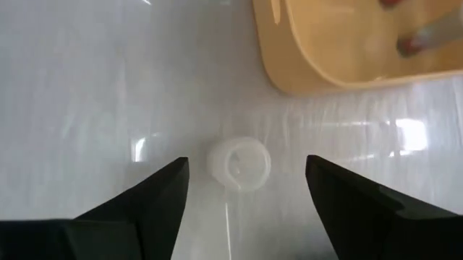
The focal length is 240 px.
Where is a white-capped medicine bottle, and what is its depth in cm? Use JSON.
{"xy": [239, 164], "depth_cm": 18.8}
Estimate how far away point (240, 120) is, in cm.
19.2
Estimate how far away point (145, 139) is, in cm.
17.7
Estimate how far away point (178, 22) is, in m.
0.191
